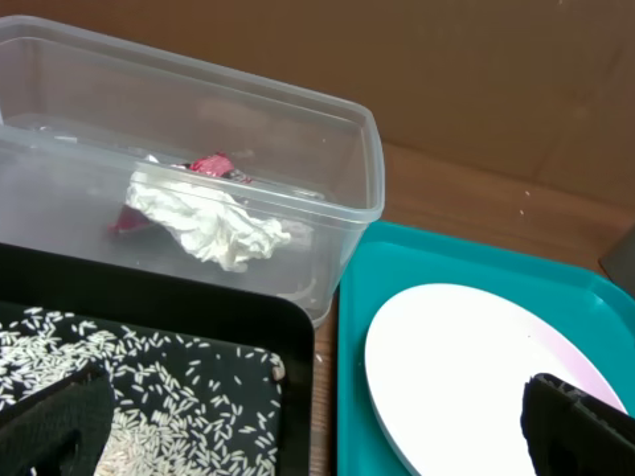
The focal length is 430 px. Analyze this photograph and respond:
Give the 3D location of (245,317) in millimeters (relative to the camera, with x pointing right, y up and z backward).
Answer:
(-45, -50, -271)

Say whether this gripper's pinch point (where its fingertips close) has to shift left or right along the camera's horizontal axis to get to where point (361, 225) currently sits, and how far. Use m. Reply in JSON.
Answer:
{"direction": "right", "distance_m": 0.026}

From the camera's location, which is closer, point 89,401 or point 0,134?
point 89,401

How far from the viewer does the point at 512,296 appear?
0.40 m

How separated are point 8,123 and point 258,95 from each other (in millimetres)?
215

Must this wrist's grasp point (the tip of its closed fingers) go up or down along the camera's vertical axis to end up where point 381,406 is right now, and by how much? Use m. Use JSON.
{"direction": "down", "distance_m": 0.066}

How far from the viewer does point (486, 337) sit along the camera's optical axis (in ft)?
1.09

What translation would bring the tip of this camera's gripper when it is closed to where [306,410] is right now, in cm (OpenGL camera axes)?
(-0.6, -5.7, -13.1)

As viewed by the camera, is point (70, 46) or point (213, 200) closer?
point (213, 200)

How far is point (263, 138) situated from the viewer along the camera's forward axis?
40.7 centimetres

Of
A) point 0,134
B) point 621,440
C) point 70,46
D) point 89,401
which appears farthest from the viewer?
point 70,46

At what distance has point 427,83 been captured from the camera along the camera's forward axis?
1.834 ft

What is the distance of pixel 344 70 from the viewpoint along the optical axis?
1.841ft

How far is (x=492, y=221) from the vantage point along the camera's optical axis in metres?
0.51

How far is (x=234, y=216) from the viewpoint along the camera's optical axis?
0.856ft

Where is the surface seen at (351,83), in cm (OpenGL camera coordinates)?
(4.5, 20.4, -56.9)

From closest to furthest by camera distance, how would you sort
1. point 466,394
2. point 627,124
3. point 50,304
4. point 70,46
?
point 50,304, point 466,394, point 70,46, point 627,124

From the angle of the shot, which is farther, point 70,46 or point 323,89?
point 323,89

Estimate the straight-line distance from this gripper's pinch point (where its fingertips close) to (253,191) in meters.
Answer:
0.16

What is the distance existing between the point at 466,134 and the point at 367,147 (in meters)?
0.32

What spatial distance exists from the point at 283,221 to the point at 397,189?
28.0cm

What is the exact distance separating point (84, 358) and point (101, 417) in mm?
182

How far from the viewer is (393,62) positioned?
548 millimetres

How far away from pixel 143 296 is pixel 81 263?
4.0 cm

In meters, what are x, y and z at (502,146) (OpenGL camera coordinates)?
(0.259, 0.129, -0.600)

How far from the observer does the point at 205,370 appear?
261 mm

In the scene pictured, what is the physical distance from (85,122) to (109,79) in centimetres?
5.3
